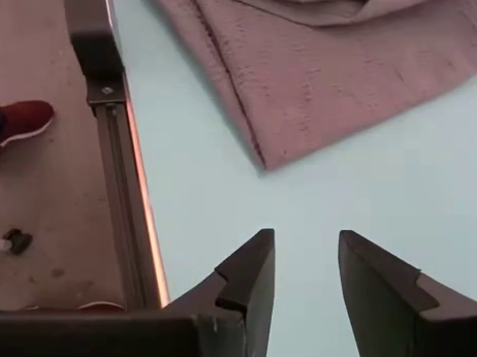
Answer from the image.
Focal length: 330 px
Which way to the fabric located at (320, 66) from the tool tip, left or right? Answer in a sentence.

The lateral correction needed for the fabric located at (320, 66) is to the right.

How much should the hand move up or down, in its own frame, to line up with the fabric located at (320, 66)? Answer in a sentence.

In the end effector's frame, the vertical correction needed to align with the fabric located at (320, 66) is 2.0 inches up.

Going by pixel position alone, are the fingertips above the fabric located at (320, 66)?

No.

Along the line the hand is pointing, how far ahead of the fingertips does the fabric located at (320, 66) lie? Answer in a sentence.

In the pointing direction, the distance still to close between the jaws and the fabric located at (320, 66) is 9.2 inches.

